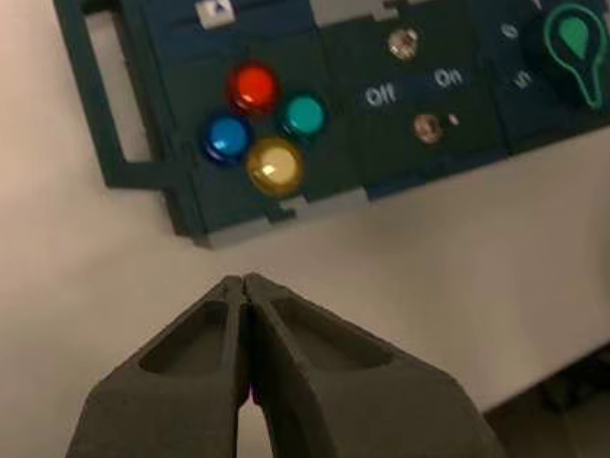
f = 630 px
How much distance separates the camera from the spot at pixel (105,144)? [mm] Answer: 343 millimeters.
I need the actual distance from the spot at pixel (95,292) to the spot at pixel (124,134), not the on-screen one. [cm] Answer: 11.2 centimeters.
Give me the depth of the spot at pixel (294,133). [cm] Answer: 37.1 centimeters.
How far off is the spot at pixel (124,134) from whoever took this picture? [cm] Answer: 42.1 centimeters.
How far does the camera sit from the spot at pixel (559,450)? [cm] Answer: 70.1 centimeters.
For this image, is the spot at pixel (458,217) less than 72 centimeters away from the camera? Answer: Yes.
